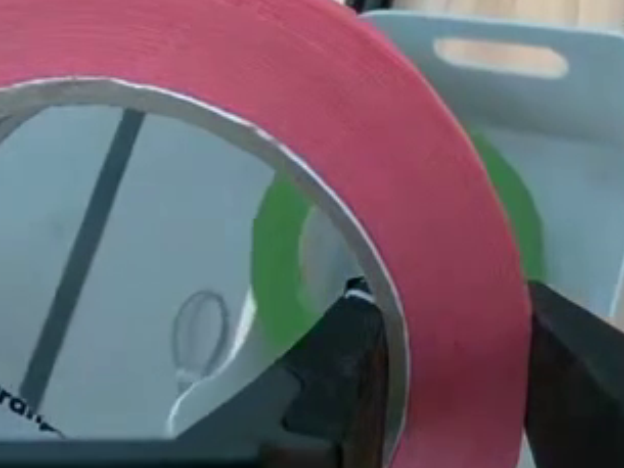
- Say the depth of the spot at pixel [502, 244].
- 8.6 cm
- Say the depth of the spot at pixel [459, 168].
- 8.4 cm
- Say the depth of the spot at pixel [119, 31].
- 8.5 cm
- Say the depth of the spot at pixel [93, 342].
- 148.2 cm
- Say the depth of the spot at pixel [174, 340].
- 139.3 cm
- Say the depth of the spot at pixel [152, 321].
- 143.7 cm
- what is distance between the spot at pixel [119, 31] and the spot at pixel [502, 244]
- 5.6 cm
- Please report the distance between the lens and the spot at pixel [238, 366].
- 27.5 cm
